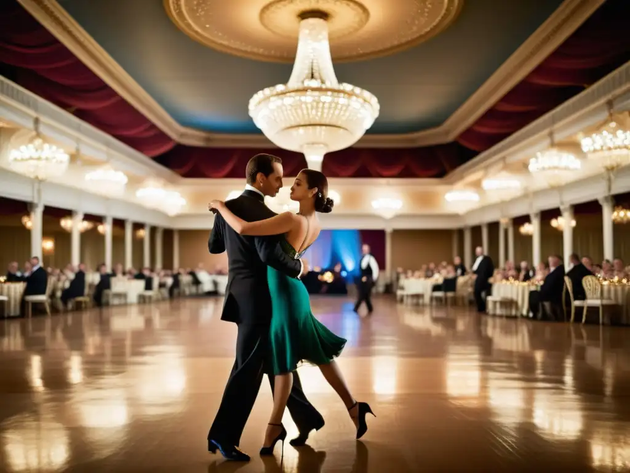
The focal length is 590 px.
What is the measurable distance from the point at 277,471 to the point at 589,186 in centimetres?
1272

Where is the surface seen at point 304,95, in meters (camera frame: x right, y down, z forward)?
(-0.14, -1.85, 7.80)

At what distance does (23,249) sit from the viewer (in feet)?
65.7

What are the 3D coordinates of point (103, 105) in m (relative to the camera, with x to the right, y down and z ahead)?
(-4.72, -2.94, 13.29)

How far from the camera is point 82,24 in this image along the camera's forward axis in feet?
32.9

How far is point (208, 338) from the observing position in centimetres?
811

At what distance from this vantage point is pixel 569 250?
48.0 ft

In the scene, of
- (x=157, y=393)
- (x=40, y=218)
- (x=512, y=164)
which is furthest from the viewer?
(x=512, y=164)

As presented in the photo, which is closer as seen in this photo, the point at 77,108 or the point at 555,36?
the point at 555,36

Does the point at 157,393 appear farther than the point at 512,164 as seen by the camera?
No

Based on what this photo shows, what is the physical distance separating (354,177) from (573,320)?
41.7 ft

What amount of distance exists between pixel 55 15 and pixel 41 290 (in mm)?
5514

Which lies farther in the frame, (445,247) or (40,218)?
(445,247)

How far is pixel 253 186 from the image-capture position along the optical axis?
3100mm

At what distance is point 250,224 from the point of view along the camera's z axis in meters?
2.88

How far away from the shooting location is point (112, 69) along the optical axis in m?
12.3

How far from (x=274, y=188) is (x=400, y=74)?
10743mm

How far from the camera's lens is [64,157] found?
10633 millimetres

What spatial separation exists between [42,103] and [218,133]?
31.3 feet

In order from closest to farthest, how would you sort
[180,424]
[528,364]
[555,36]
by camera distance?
[180,424], [528,364], [555,36]

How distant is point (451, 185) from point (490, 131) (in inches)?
238

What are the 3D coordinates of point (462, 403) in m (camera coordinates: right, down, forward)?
(1.02, 1.16, 4.12)

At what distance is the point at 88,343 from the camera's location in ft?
24.9
